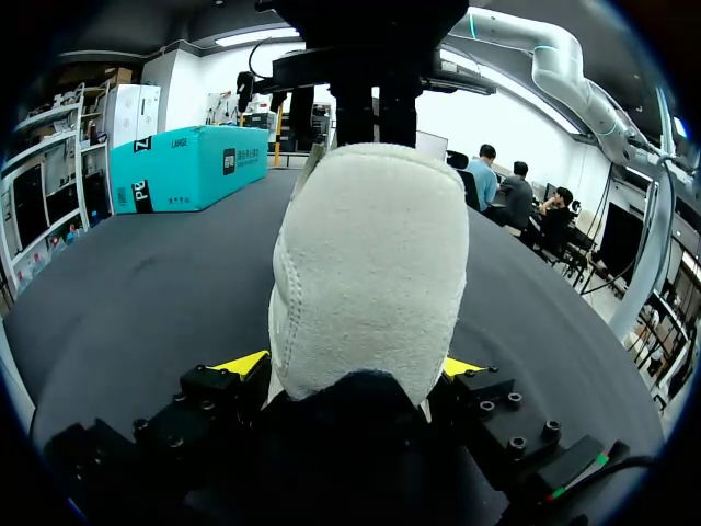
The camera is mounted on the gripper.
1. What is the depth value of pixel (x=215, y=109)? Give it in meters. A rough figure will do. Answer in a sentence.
Pixel (x=215, y=109) is at a depth of 2.40 m.
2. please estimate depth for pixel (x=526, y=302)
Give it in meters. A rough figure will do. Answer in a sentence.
From the viewpoint of this photo, pixel (x=526, y=302) is 0.22 m away.
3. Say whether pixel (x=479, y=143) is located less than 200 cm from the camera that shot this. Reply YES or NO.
NO
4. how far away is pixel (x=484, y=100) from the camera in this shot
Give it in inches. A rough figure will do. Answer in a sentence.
Along the camera's viewing axis, pixel (x=484, y=100) is 92 in out.
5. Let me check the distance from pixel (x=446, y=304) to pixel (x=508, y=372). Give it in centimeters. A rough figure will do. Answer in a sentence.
The distance from pixel (x=446, y=304) to pixel (x=508, y=372) is 14 cm.
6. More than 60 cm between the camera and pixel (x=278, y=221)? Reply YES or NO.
NO
